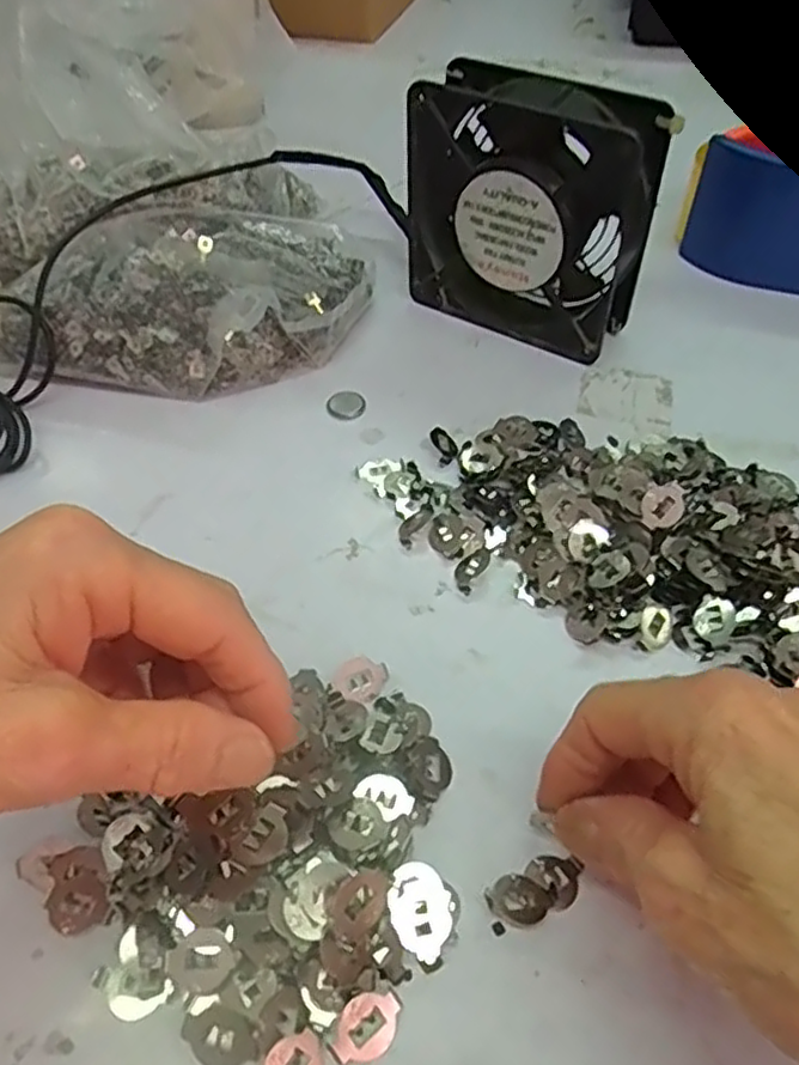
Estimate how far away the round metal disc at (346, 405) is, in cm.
38.8
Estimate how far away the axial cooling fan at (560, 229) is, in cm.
38.8
